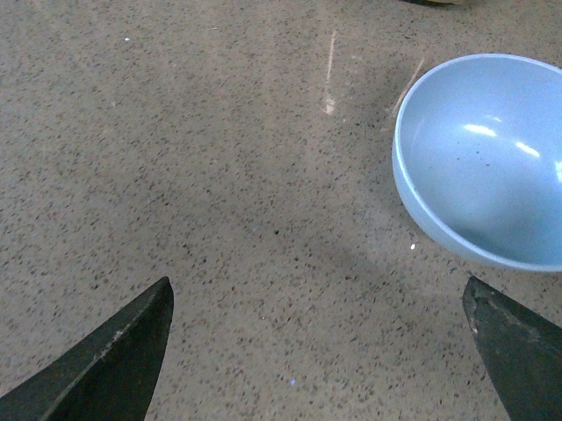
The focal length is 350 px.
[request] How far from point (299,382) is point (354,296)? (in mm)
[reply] Roughly 59 mm in a straight line.
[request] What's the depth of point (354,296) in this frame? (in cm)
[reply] Somewhere near 21.4 cm.
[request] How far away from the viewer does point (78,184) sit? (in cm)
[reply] 24.4 cm, roughly.
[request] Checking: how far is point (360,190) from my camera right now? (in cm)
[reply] It's about 24.1 cm away.
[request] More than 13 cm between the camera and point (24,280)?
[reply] yes
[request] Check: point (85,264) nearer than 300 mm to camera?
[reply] yes
